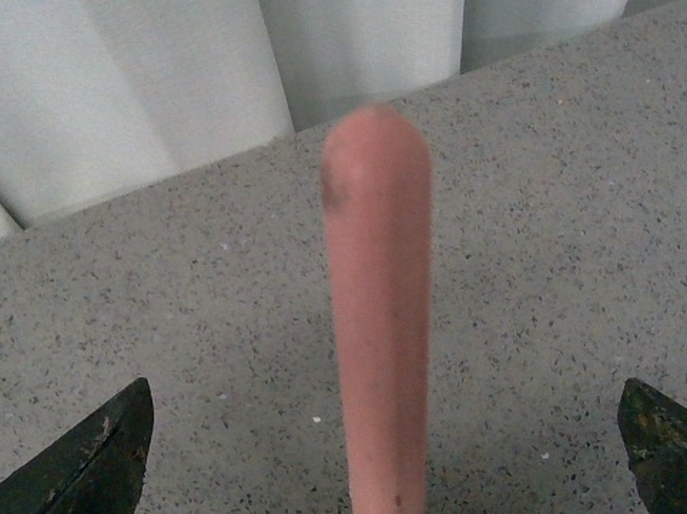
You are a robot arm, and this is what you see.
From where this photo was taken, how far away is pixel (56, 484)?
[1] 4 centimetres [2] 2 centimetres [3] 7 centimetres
3
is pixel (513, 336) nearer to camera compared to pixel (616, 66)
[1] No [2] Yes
2
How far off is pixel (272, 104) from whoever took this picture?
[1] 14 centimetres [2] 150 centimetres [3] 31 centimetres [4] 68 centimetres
3
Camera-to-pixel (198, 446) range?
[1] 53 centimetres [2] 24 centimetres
2
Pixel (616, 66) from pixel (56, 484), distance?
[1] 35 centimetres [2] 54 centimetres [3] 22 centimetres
1
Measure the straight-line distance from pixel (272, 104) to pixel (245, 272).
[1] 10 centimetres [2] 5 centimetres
1
